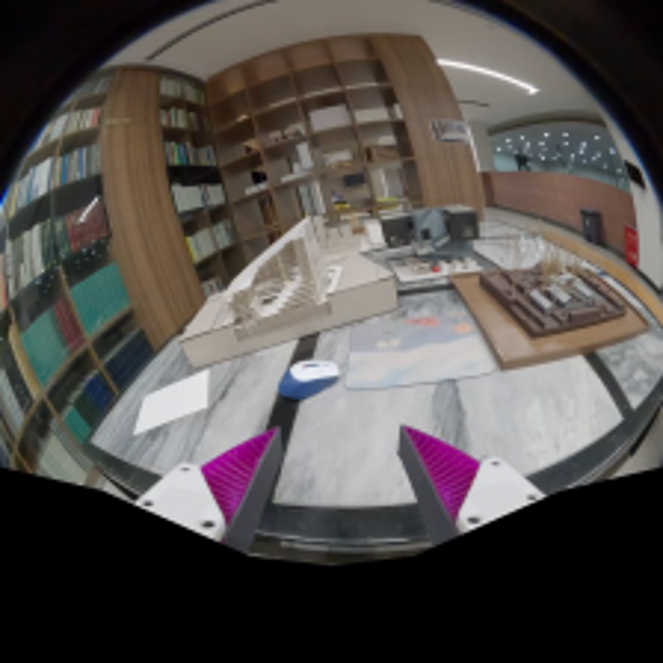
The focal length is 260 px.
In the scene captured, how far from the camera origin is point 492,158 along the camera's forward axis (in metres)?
5.113

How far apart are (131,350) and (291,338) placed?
1.273 metres

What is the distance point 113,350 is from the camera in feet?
3.681

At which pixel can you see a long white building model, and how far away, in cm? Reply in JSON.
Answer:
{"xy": [282, 297], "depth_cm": 59.8}

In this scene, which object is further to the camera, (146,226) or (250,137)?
(250,137)

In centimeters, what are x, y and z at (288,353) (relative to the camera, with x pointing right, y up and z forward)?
(-9.5, -5.0, 56.2)

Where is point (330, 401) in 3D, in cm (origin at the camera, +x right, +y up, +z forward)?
(-0.3, -11.1, 40.2)

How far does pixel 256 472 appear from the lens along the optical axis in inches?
4.08

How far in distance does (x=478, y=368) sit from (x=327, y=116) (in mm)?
3138

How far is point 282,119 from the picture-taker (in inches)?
92.70

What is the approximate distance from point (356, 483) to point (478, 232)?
748 millimetres

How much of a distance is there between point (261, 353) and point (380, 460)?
15.26 inches

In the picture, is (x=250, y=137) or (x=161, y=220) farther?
(x=250, y=137)

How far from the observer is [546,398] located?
10.68 inches

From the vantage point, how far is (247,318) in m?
0.566

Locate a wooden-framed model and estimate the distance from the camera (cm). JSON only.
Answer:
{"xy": [549, 297], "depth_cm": 42.7}

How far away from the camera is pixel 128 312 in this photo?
1.329m

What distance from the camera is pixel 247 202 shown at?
310.3 centimetres

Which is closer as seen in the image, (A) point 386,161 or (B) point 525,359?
(B) point 525,359
